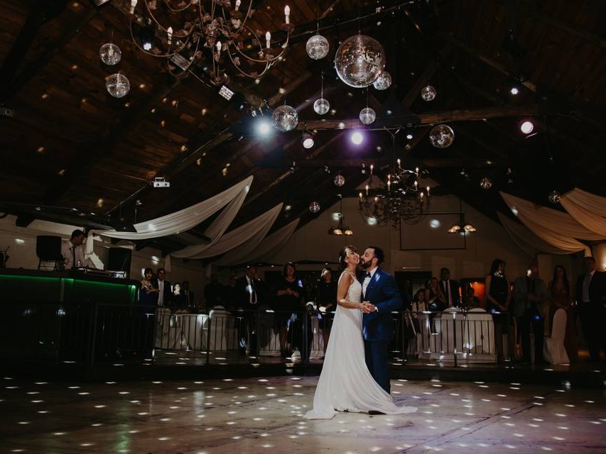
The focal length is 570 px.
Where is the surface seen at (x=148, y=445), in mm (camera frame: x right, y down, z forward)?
(-949, 1343, 3506)

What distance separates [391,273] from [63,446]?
598 inches

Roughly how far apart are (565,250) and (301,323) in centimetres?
759

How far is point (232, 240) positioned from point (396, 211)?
13.1ft

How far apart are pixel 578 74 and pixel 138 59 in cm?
662

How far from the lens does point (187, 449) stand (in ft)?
11.3

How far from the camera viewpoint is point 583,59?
27.5 ft

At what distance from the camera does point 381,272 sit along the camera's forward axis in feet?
17.2

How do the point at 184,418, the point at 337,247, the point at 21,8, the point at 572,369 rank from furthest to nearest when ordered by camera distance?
the point at 337,247, the point at 572,369, the point at 21,8, the point at 184,418

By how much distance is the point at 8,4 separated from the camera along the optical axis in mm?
6307

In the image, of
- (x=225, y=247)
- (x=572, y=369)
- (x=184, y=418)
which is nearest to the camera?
(x=184, y=418)

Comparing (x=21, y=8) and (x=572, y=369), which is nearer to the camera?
(x=21, y=8)

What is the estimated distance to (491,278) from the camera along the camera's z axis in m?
9.30

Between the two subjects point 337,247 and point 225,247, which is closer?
point 225,247

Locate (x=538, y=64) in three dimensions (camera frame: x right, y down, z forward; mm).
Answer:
(3828, -2646, 9279)

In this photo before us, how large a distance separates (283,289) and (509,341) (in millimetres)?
3647

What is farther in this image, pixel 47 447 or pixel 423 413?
pixel 423 413

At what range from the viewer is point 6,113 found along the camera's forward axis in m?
7.44

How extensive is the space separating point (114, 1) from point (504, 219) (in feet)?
39.8

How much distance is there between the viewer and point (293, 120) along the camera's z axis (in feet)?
21.1

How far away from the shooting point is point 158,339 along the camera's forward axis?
498 inches

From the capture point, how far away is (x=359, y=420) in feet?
15.2

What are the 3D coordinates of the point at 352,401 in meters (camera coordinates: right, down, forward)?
(0.43, 1.52, 4.98)
